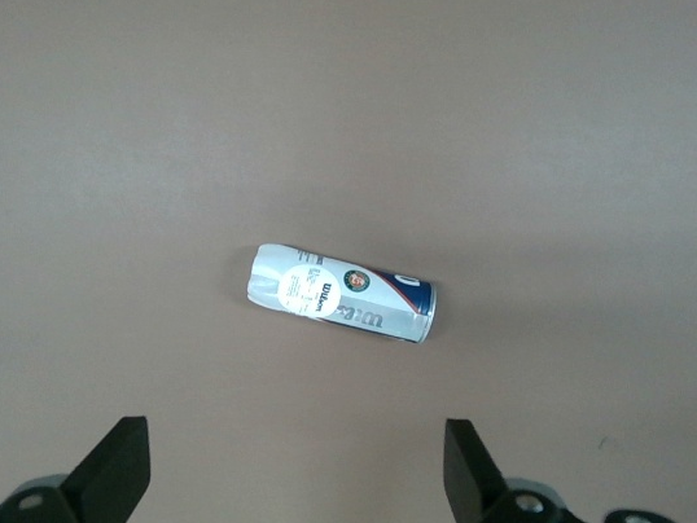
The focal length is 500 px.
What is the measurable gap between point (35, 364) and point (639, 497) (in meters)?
0.823

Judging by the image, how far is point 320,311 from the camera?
57.0 cm

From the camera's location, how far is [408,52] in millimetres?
608

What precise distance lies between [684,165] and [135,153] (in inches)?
27.04

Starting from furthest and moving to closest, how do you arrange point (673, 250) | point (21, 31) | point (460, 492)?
point (673, 250) > point (21, 31) > point (460, 492)

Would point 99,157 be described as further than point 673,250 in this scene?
No

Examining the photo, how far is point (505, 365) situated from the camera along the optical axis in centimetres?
66.4

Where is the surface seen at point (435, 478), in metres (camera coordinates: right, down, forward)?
(0.117, 0.291, 0.676)

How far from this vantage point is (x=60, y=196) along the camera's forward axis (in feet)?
1.969

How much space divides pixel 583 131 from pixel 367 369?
1.329 feet

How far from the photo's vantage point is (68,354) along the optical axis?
2.047ft

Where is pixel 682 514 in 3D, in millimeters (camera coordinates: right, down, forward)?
(457, 348, 705)

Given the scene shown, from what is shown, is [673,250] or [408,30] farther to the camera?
[673,250]

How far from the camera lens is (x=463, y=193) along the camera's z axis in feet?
2.078

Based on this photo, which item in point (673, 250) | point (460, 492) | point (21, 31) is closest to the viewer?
point (460, 492)

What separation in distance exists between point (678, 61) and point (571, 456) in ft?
1.718

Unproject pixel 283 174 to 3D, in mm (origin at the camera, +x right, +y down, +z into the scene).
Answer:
(-81, -108, 616)

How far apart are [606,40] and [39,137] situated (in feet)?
2.306

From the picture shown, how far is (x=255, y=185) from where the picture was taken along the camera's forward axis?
0.616 m

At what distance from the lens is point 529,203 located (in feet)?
2.101

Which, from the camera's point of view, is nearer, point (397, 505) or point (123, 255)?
point (123, 255)

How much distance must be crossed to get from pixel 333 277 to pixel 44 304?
0.371m

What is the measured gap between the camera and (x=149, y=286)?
62.1cm
